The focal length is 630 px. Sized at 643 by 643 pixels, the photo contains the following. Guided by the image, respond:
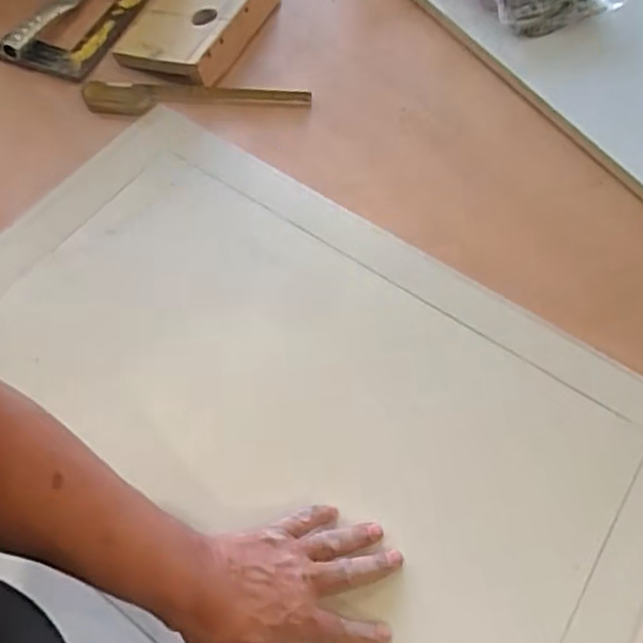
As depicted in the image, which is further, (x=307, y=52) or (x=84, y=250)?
(x=307, y=52)

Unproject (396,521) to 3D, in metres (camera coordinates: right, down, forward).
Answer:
(0.066, 0.174, 0.556)

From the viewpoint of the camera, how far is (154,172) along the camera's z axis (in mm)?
720

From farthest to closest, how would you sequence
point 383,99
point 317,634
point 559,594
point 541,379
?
point 383,99
point 541,379
point 559,594
point 317,634

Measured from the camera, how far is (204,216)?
2.314 feet

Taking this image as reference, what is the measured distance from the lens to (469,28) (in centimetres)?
82.0

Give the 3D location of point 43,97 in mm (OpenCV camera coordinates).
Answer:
(-366, -295, 813)

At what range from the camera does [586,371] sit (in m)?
0.600

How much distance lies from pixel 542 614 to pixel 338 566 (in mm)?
172

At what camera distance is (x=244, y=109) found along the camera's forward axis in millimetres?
771

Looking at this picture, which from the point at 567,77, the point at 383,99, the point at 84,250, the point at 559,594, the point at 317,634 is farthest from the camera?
the point at 567,77

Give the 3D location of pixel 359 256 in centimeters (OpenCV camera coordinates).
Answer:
(4.1, -7.1, 67.5)

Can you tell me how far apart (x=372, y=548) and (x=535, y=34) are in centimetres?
67.7

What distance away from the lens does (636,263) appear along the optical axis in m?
0.664

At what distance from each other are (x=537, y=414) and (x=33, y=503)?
43.1 centimetres

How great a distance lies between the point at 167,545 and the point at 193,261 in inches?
13.67

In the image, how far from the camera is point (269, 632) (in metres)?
0.442

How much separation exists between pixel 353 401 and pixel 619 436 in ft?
0.804

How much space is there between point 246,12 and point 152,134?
209 mm

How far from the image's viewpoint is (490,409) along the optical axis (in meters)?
0.593

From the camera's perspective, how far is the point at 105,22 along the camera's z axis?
809 mm

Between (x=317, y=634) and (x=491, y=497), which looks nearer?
(x=317, y=634)

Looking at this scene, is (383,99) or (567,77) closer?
(383,99)
